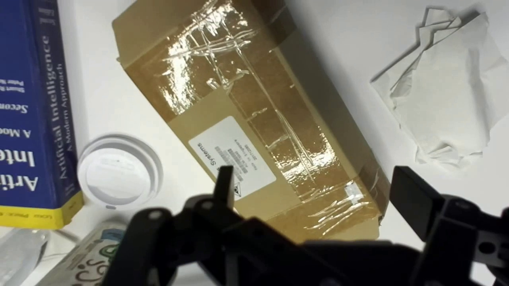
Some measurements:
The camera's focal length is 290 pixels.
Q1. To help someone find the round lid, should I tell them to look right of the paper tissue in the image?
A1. no

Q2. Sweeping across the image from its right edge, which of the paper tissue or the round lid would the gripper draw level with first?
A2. the paper tissue

